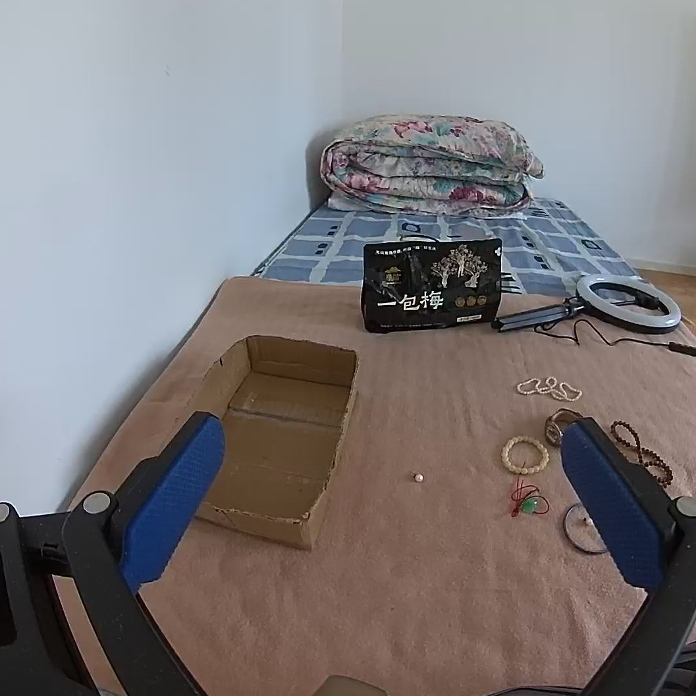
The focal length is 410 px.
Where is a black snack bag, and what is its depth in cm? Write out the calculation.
Pixel: (432, 286)
Endpoints: (430, 240), (432, 329)
Size in pixels = sqrt((432 - 430)**2 + (329 - 240)**2) = 89 px
Physical size ~ 15.2 cm
Depth = focal length * physical size / size in pixels = 410 * 15.2 / 89 = 70.0 cm
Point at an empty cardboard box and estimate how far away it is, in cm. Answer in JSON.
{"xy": [280, 437], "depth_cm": 44.9}
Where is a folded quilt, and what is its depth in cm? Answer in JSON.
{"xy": [428, 164], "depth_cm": 128.2}
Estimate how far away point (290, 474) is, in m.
0.404
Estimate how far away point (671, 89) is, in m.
1.411
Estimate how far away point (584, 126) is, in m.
1.572
